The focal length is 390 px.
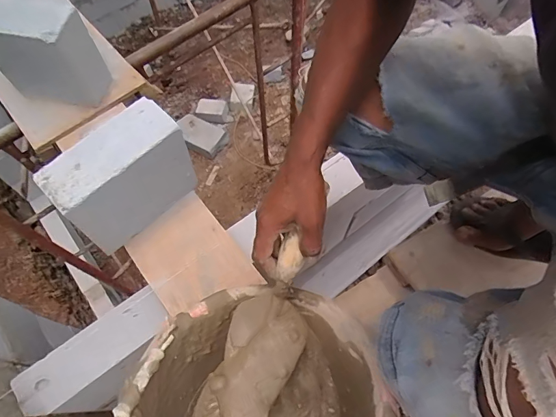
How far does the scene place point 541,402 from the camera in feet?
0.619

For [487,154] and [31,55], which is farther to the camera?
[31,55]

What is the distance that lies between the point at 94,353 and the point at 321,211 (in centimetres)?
61.8

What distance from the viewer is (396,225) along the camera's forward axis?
215.1 centimetres

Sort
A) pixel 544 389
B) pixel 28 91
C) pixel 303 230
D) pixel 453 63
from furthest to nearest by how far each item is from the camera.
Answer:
pixel 28 91, pixel 453 63, pixel 303 230, pixel 544 389

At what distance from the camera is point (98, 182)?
2.056 ft

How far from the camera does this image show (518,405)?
0.200 metres

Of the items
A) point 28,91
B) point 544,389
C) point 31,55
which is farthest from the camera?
point 28,91

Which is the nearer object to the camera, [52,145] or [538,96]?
[538,96]

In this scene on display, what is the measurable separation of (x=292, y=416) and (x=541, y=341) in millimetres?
415

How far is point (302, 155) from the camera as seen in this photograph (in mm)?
418

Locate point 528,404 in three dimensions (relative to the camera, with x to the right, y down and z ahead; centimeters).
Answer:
(12.2, 9.6, 19.4)

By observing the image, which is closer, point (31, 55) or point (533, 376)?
point (533, 376)

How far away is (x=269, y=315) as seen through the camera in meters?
0.487

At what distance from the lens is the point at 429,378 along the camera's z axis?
0.316 metres

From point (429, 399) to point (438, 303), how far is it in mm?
78

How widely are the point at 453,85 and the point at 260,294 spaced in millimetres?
344

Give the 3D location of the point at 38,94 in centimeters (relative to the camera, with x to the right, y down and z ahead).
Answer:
(-65.2, -31.0, 103.8)

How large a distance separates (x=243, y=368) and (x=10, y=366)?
63.6cm

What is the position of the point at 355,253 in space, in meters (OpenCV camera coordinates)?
(0.433, 0.251, 2.184)

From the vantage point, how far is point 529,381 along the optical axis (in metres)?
0.195

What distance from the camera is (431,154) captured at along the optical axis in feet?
1.471

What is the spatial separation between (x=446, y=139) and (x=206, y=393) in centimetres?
44.8
